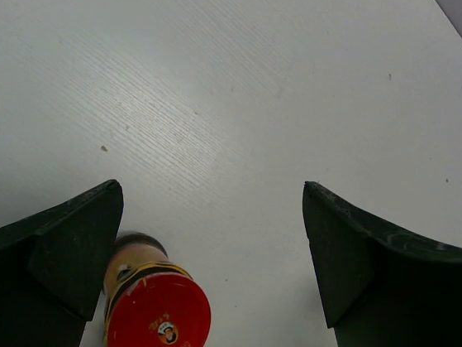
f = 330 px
Query: Identify whether the stout red-capped jar @ 158,307 is left or right of the gripper in the image.
Result: left
